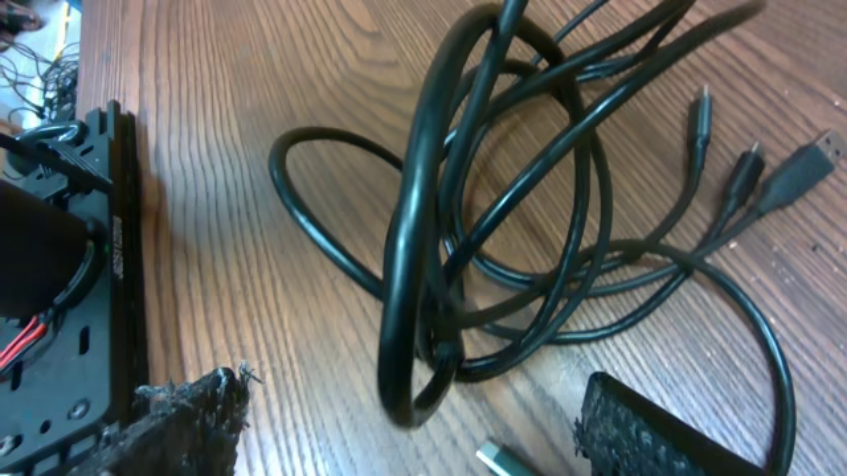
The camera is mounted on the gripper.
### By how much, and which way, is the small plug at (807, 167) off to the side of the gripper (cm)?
Probably 16 centimeters to the right.

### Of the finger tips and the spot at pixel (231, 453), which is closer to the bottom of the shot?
The spot at pixel (231, 453) is nearer the bottom of the shot than the finger tips.

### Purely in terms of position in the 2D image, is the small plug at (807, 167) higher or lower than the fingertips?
In the 2D image, the small plug at (807, 167) appears higher than the fingertips.

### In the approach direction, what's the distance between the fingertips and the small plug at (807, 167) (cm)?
10 centimeters from the fingertips.

